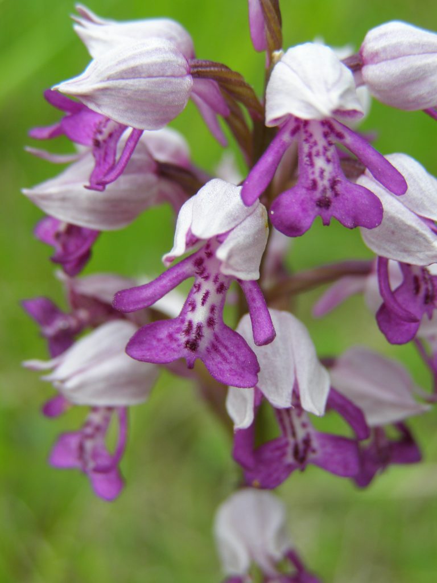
| lens-to-magenta flower part at pixel <208, 287> distance (cm) | 12 |
